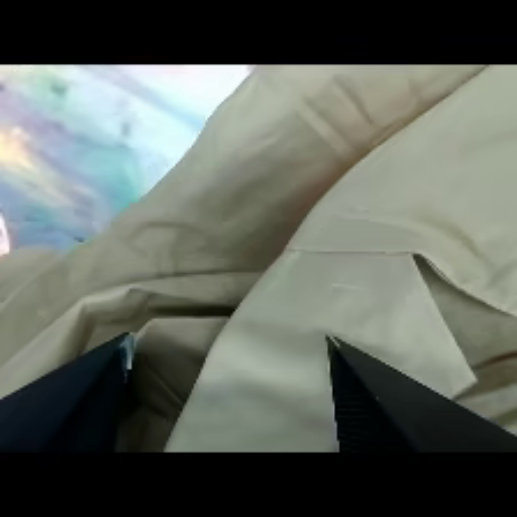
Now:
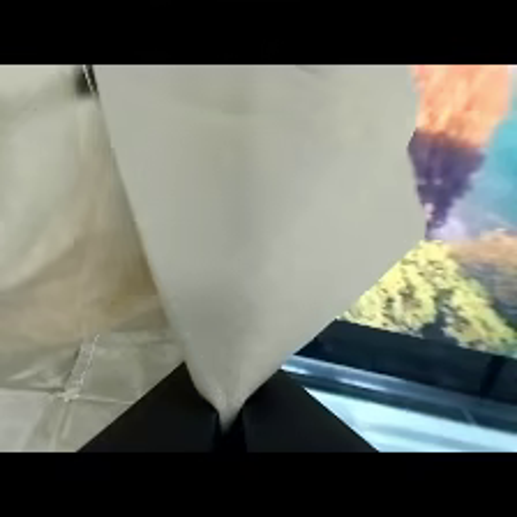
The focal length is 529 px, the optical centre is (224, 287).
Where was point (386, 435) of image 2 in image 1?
out of view
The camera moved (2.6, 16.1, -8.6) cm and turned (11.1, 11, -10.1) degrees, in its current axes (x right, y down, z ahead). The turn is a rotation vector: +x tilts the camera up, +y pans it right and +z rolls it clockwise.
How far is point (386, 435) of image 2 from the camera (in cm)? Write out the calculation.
In image 1: out of view, so can't triangulate
Estimated depth ≈ 39.7 cm
